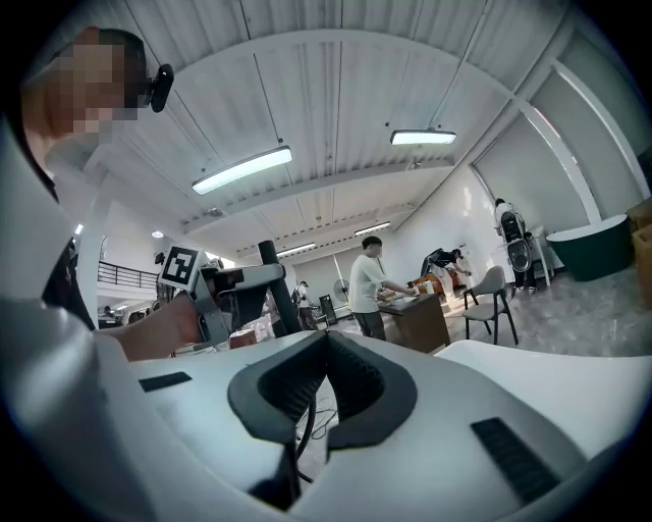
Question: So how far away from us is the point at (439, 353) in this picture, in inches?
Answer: 28.0

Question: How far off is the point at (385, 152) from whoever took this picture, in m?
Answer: 2.185

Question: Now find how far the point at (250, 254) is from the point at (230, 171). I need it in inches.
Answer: 124.3

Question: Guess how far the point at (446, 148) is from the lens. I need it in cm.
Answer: 220.9

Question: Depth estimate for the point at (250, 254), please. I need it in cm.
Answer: 420.8

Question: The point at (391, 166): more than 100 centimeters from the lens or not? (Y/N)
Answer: Y.

